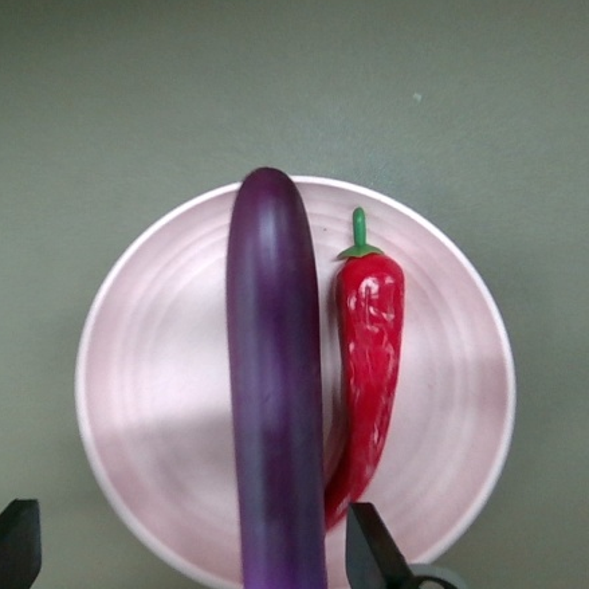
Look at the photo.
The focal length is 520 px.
> how far left right up down to get on the red chili pepper at (372, 289)
a) right by 2.8 inches, up by 2.7 inches
b) right by 2.8 inches, down by 2.7 inches
c) left by 2.8 inches, down by 2.7 inches
d) left by 2.8 inches, up by 2.7 inches
a) right by 2.8 inches, up by 2.7 inches
> left/right distance from the fingertips to the eggplant at (273, 295)
a) left by 1.0 inches
b) right by 1.0 inches
b) right by 1.0 inches
> Calculate the tool-frame translation, excluding approach, that aligns the gripper with the pink plate at (150, 376).
a) left by 1.1 inches, down by 0.9 inches
b) left by 1.1 inches, up by 0.9 inches
c) right by 1.1 inches, up by 0.9 inches
d) right by 1.1 inches, down by 0.9 inches
b) left by 1.1 inches, up by 0.9 inches
> wrist view, how much up or down to line the jaws with the eggplant at (273, 295)?
a) down by 2.6 inches
b) up by 2.6 inches
b) up by 2.6 inches
> Report the distance the pink plate at (150, 376) lies ahead of the fingertips along the gripper's heading.
a) 1.8 inches
b) 0.8 inches
c) 3.9 inches
c) 3.9 inches
